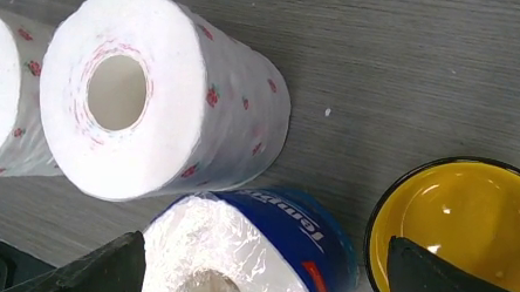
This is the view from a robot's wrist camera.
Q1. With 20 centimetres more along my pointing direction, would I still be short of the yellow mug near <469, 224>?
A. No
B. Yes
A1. A. No

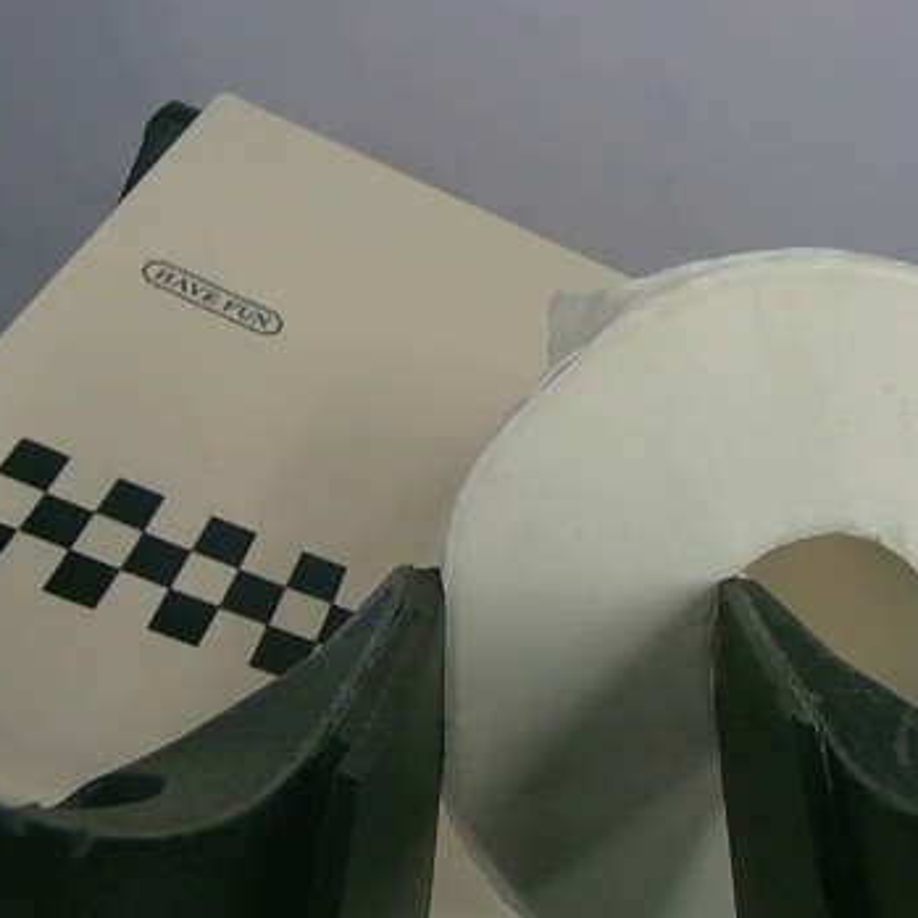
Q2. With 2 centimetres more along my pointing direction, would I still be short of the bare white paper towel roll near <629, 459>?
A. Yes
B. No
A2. B. No

